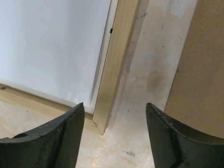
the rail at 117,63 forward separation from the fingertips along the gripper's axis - 27 millimetres
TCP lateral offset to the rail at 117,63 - Right by 3 millimetres
